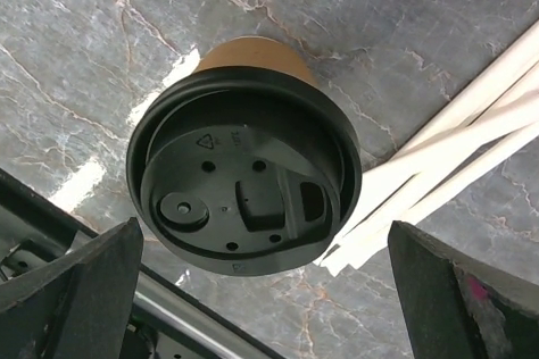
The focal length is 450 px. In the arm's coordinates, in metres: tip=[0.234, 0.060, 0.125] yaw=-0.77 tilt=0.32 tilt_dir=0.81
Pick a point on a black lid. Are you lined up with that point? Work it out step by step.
Black lid: at (245, 173)
Going straight down, the gripper lands at: (264, 210)
Offset right in the picture: about -0.006 m
Offset up in the picture: about 0.018 m
Picture right, in the arm's axes = (cos(yaw), sin(yaw)) = (cos(-0.77), sin(-0.77)) = (0.718, -0.696)
Picture up, in the arm's axes = (-sin(yaw), cos(yaw)) = (0.696, 0.718)
Move = offset right * picture right + offset up * picture up = -0.006 * (0.718, -0.696) + 0.018 * (0.696, 0.718) = (0.008, 0.017) m
Target = tip + move = (0.234, 0.060) + (0.008, 0.017) = (0.242, 0.077) m
Distance to move = sqrt(0.008^2 + 0.017^2) = 0.019 m
Lined up (within 0.02 m)? 0.019 < 0.02, so yes
